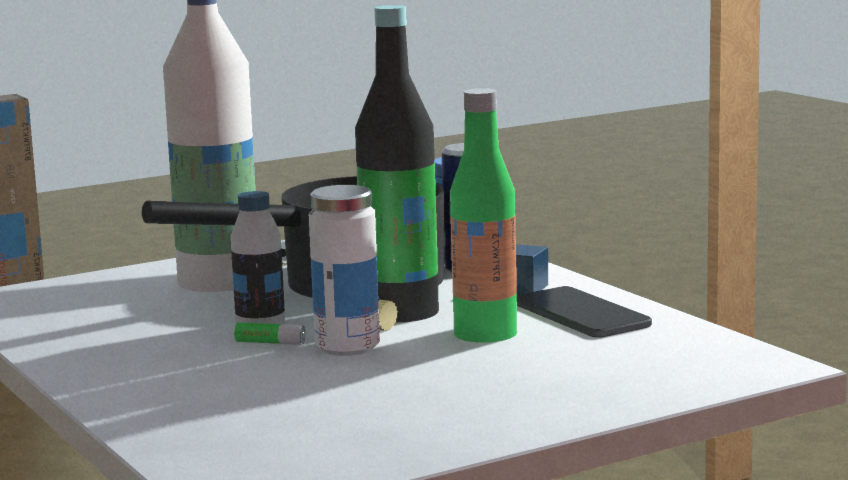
Input: How far away does the jar near (344, 270) sit from the point where this was shot? In meters, please.
Output: 1.53 meters.
Input: In this picture, how far from the camera is the bottle near (207, 140)? In meters, please.
Output: 1.74 meters.
Input: Need the closer of point (260, 171) and point (40, 298) to the camera.
Output: Point (40, 298).
Input: Can you tell how far point (111, 305) is from the camera? In meters, please.
Output: 1.74 meters.
Input: What's the z-distance of the battery near (270, 333) from the camera? In meters, please.
Output: 1.59 meters.
